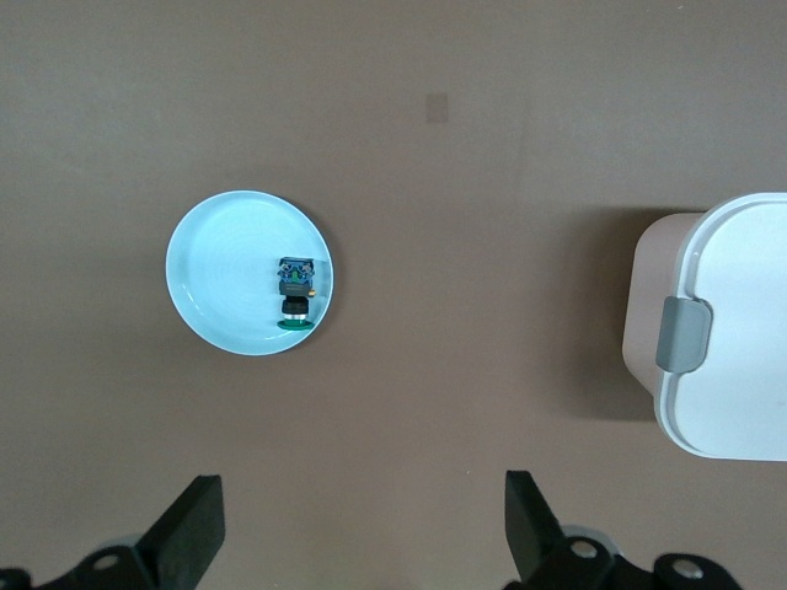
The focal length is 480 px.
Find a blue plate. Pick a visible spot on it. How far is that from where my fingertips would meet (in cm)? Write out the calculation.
Where the fingertips would meet: at (367, 480), depth ~ 16.4 cm
Blue plate: at (228, 245), depth ~ 53.4 cm
Ahead = object depth - fingertip depth = 53.4 - 16.4 = 37.0 cm
Right of the fingertips ~ -18.0 cm
Down from the fingertips ~ -12.4 cm
Straight-line distance = sqrt(ahead**2 + right**2 + down**2) = sqrt(37.0**2 + (-18.0)**2 + (-12.4)**2) = 43.0 cm
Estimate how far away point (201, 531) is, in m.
0.13
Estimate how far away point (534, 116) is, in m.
0.50
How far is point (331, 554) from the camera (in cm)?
62.9
